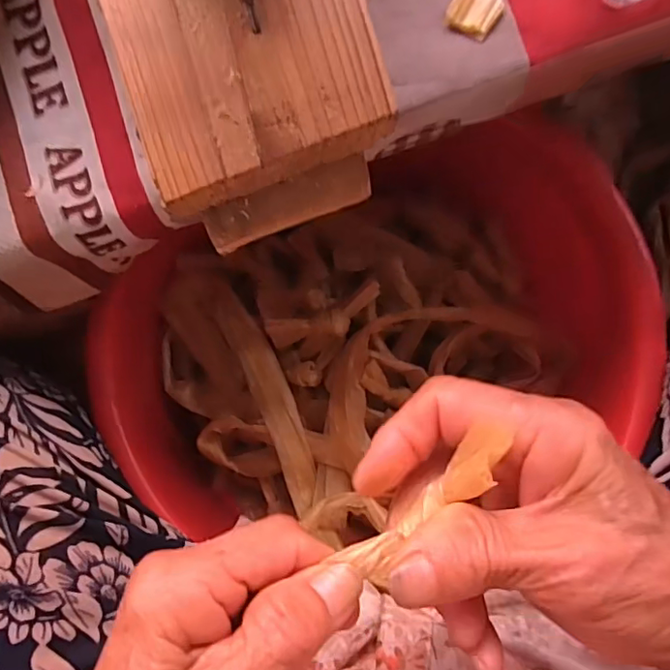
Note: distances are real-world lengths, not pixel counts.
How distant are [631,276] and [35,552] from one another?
342mm

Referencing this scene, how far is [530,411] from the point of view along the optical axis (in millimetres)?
175

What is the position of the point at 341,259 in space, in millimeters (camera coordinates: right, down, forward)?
(3, -49, 398)

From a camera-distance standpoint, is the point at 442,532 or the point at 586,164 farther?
the point at 586,164

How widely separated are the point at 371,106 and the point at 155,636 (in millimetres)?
181

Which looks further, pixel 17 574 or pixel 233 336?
pixel 233 336

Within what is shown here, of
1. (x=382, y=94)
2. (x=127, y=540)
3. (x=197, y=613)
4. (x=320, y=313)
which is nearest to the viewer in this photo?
(x=197, y=613)

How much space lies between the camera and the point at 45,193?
0.24 m

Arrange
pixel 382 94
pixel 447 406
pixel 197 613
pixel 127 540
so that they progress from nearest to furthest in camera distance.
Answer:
1. pixel 197 613
2. pixel 447 406
3. pixel 382 94
4. pixel 127 540

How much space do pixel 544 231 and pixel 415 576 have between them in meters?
0.29

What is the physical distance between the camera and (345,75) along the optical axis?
20.6cm

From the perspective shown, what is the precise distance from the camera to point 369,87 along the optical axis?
20.6 centimetres

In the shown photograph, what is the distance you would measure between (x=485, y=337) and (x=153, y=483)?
23.7cm

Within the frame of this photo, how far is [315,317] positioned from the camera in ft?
1.18

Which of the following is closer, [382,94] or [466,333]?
[382,94]

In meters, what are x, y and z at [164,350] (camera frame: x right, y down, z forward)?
(-0.120, 0.012, 0.391)

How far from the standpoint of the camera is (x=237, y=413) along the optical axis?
36.9cm

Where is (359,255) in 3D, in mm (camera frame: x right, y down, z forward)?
(15, -52, 398)

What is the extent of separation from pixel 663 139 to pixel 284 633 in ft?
2.06

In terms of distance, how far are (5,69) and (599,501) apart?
0.28 metres

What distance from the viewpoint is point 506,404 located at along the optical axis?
0.585ft

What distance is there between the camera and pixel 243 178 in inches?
8.09

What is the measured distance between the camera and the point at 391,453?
18.4cm
